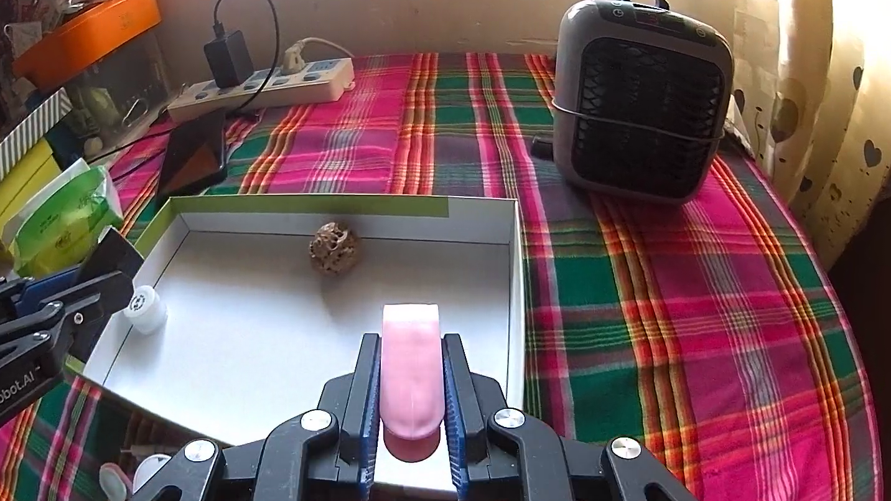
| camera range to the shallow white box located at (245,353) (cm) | 19.1 |
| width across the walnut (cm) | 2.8 |
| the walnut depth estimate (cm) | 20.2 |
